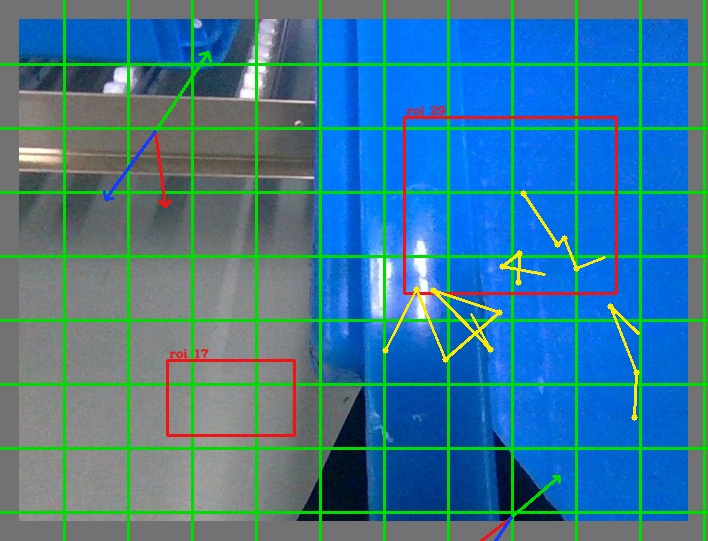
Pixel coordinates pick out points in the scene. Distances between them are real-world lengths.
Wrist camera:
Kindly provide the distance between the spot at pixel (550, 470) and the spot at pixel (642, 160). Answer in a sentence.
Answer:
I'd say 15.0 cm.
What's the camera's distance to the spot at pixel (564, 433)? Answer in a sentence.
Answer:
It's about 20.7 cm away.
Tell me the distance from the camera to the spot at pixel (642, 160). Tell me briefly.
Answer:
About 24.4 cm.
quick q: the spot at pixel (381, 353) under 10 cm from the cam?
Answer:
yes
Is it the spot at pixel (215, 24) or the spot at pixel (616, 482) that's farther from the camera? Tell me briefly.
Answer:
Looks like the spot at pixel (215, 24).
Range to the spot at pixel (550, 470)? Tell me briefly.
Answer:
About 20.2 cm.
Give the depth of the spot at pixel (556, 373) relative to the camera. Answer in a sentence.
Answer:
It's 21.4 cm away.
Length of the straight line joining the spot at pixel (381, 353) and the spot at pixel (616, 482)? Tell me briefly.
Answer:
Looks like 18.6 cm.
